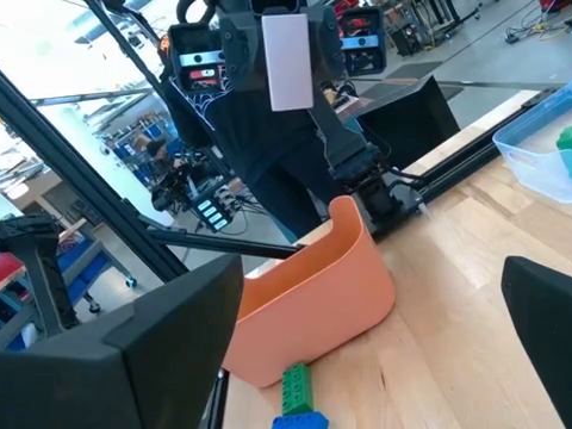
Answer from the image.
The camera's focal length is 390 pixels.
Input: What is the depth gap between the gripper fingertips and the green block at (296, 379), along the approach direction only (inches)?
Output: 10.4 in or so.
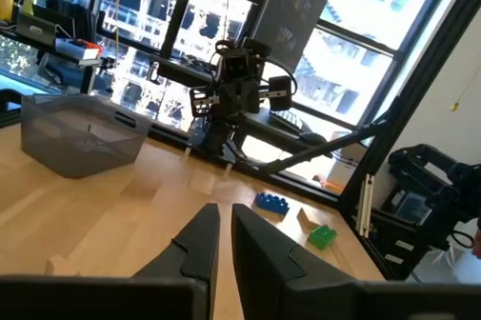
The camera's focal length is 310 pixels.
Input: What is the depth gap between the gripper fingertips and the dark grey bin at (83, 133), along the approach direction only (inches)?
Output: 13.7 in or so.
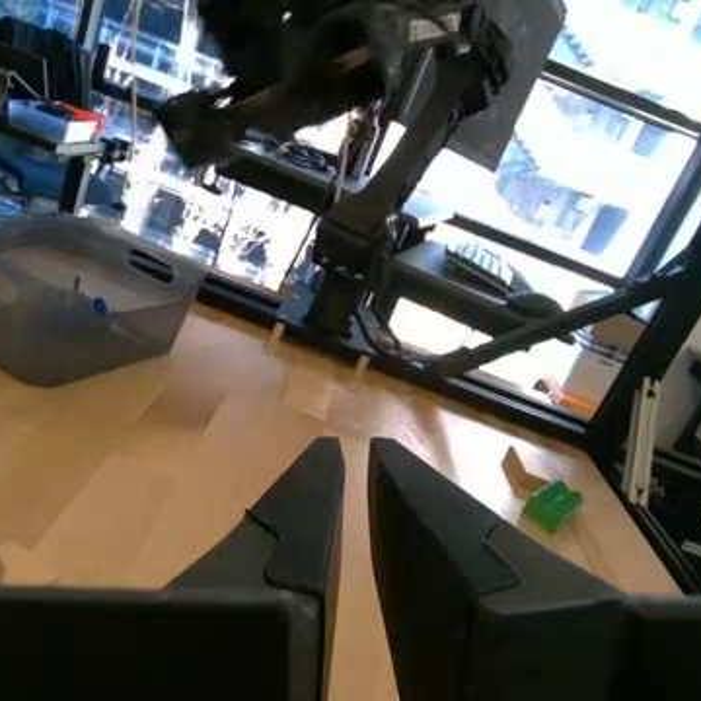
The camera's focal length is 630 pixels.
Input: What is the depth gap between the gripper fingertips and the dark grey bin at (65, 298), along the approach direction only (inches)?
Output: 13.7 in or so.
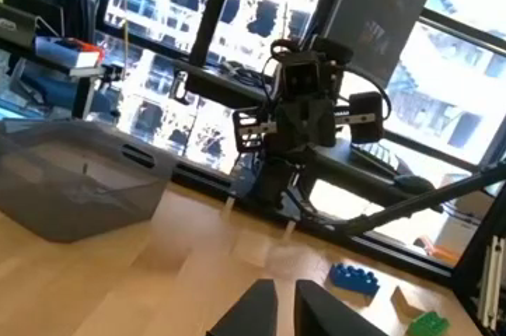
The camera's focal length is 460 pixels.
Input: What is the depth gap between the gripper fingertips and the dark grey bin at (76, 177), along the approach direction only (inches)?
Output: 13.7 in or so.
